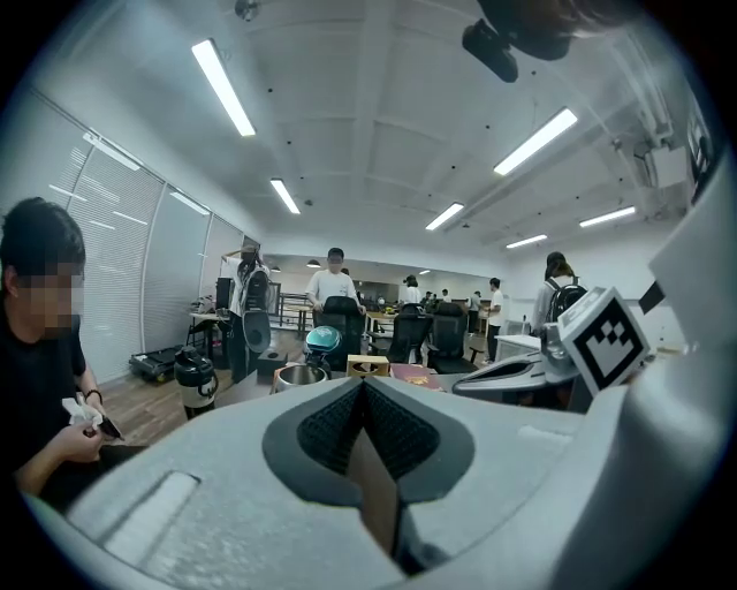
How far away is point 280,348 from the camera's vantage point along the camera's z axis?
10.246ft

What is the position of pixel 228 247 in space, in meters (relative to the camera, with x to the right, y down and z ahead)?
(-2.795, -0.926, 2.974)

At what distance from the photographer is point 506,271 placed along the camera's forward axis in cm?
508.1

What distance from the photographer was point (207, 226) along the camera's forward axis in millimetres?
2294

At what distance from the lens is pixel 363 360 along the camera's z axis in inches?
26.79

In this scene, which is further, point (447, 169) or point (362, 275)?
point (362, 275)

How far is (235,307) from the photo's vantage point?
1.614m

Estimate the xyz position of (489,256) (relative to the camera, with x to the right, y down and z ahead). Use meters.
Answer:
(4.194, -1.211, 5.065)

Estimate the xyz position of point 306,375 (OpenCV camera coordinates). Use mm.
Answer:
(-121, 173, 333)

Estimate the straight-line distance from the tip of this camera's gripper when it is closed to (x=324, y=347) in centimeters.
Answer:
30.7

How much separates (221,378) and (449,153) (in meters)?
4.866

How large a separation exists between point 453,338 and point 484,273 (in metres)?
4.183

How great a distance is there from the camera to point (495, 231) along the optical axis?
4.374 m

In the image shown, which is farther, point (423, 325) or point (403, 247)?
point (403, 247)

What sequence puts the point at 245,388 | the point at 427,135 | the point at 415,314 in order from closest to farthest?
1. the point at 245,388
2. the point at 415,314
3. the point at 427,135

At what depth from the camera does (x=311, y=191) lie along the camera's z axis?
4061 mm

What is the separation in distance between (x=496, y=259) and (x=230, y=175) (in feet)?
25.090

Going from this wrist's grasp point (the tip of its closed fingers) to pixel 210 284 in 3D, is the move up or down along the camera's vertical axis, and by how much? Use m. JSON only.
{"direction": "up", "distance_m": 0.203}

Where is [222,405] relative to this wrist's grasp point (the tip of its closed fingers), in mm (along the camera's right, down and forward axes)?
(-443, 292, 277)

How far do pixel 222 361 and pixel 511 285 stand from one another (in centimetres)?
757.5

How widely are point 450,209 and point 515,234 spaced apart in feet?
11.020

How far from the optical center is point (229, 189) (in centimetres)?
262.0

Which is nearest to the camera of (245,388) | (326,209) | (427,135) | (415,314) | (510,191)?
(245,388)

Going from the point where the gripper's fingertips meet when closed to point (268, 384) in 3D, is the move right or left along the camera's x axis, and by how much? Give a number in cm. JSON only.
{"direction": "left", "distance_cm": 38.2}

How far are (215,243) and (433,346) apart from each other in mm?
3927

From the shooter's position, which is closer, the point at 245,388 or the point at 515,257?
the point at 245,388

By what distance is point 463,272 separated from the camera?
4959 millimetres
